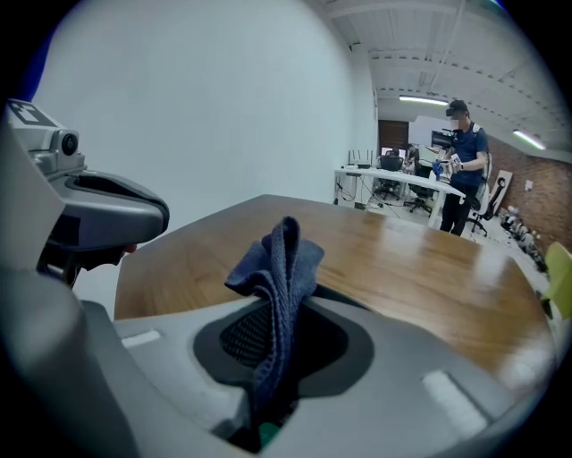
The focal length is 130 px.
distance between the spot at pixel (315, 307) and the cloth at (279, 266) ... 3.9 centimetres
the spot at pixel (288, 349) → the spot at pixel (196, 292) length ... 23.7 centimetres
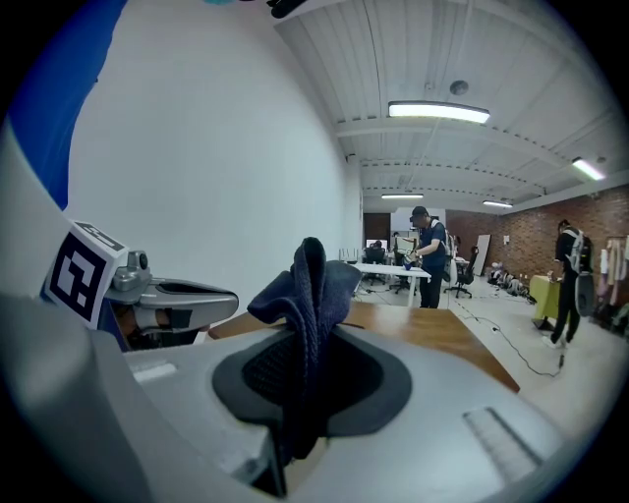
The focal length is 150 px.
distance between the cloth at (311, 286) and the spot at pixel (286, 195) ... 94.5 centimetres
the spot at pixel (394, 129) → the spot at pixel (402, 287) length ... 266.8 centimetres
